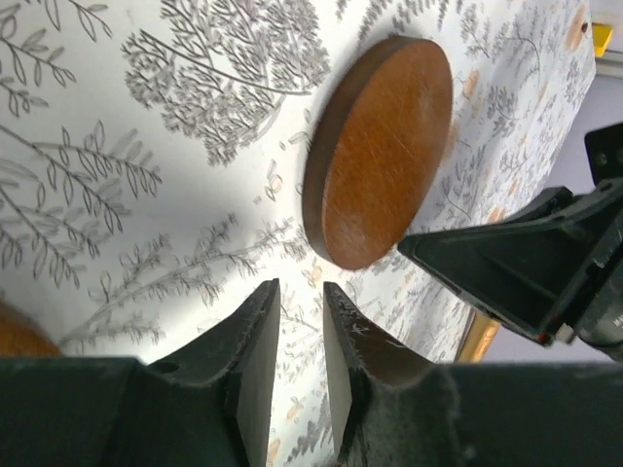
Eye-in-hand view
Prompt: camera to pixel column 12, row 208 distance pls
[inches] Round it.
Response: 3

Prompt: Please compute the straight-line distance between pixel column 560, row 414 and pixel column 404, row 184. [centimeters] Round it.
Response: 19

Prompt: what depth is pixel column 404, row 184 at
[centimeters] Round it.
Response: 21

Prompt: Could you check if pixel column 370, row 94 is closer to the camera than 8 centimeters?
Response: no

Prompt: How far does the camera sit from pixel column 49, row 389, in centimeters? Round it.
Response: 3

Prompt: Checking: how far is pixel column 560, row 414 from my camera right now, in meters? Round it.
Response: 0.03

